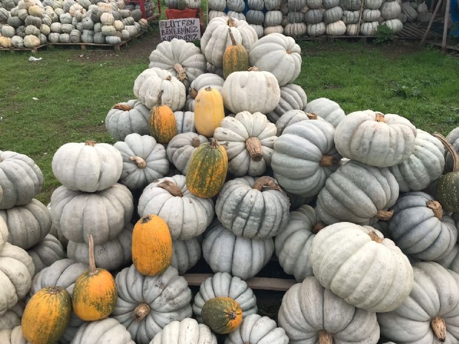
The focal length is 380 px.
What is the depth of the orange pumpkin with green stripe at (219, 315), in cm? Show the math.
Edge pixels: (200, 315), (242, 315)
Real size ≈ 27.0 cm
Size in pixels = 242 − 200 = 42 px
Distance from the camera = focal length × real size / size in pixels = 380 × 27.0 / 42 = 244.3 cm
